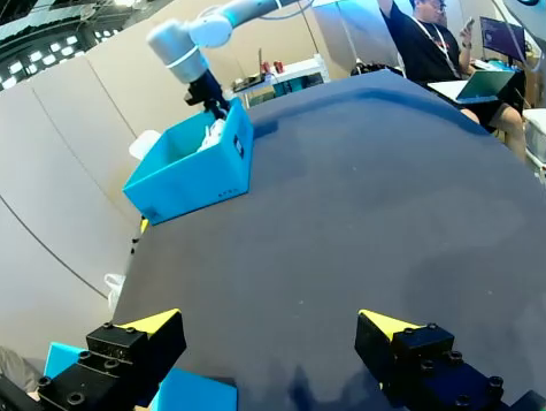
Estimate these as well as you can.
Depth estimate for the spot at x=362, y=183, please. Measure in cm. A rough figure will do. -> 45 cm
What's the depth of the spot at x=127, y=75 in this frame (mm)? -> 1958 mm
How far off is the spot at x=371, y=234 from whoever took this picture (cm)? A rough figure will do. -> 36 cm
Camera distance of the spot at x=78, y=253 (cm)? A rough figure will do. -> 125 cm
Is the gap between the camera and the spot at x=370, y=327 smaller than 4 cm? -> no
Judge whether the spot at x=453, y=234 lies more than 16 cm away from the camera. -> yes
